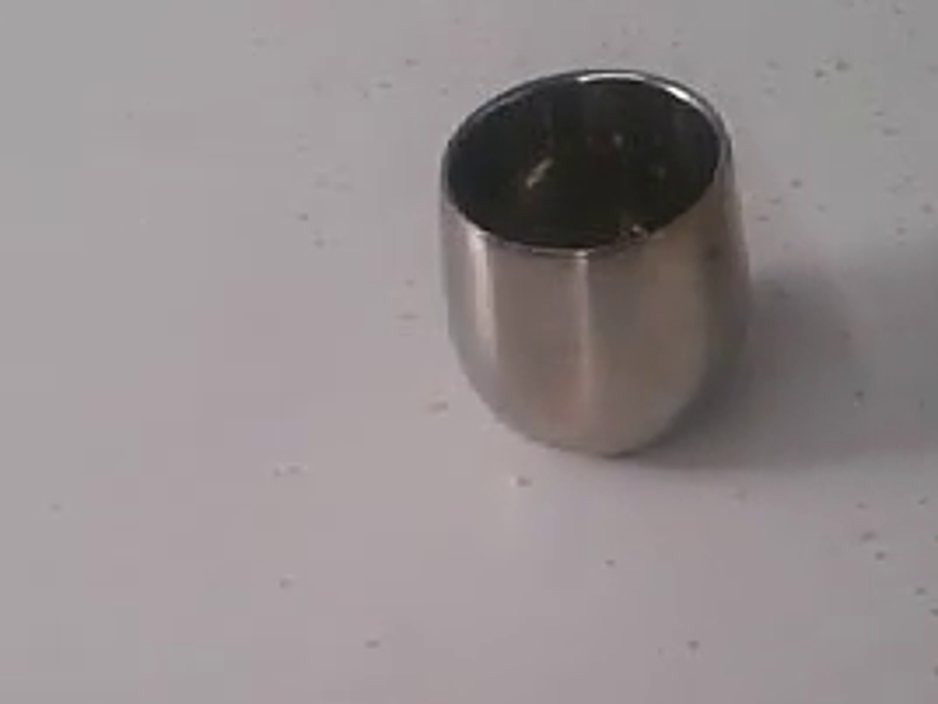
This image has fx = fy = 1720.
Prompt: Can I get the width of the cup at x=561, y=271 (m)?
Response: The cup at x=561, y=271: about 0.070 metres.

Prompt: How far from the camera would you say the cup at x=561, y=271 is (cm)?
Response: Close to 38.1 centimetres.

